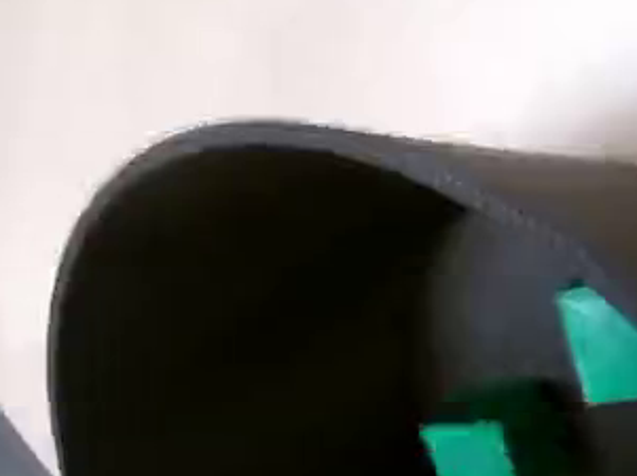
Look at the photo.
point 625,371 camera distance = 19 centimeters
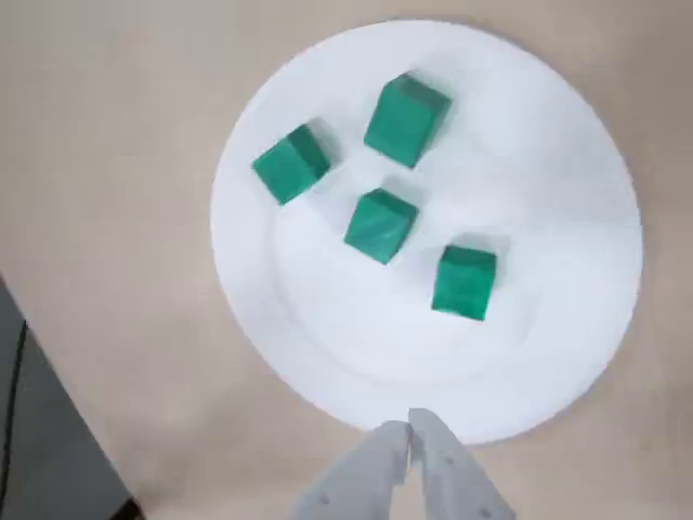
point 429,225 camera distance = 21 centimeters
